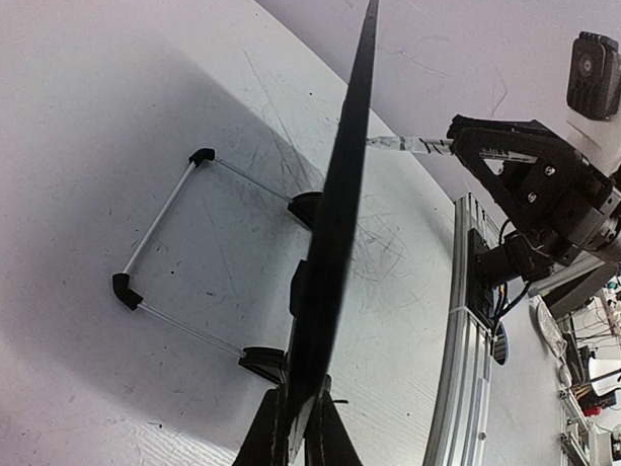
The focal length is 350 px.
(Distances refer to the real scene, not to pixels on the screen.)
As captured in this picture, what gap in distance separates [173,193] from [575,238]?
29.0 centimetres

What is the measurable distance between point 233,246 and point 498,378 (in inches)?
17.70

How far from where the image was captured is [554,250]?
0.18 meters

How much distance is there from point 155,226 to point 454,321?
397mm

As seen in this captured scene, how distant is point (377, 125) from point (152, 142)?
42.7cm

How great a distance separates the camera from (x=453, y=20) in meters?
0.48

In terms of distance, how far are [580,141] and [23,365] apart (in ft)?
1.23

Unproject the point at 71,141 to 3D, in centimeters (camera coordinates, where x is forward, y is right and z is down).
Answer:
(21.5, -18.4, -7.0)

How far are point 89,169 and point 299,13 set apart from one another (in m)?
0.52

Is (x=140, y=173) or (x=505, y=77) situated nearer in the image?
(x=140, y=173)

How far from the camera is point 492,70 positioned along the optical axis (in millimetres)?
500

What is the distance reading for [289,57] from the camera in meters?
0.49

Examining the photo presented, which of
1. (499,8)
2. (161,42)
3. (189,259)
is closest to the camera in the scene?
(189,259)

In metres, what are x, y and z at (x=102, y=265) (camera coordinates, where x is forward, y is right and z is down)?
(0.198, -0.136, 0.022)

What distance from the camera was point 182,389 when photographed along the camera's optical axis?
0.20m

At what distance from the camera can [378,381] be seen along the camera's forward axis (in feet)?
1.01

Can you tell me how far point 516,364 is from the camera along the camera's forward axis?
51.1 centimetres

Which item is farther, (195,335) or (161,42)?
(161,42)

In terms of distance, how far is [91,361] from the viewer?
0.17 metres

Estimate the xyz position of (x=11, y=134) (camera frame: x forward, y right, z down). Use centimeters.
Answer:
(18.1, -22.2, -7.2)

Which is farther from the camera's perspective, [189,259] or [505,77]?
[505,77]

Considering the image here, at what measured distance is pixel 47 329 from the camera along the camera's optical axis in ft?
0.51

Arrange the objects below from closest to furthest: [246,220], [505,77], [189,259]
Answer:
1. [189,259]
2. [246,220]
3. [505,77]
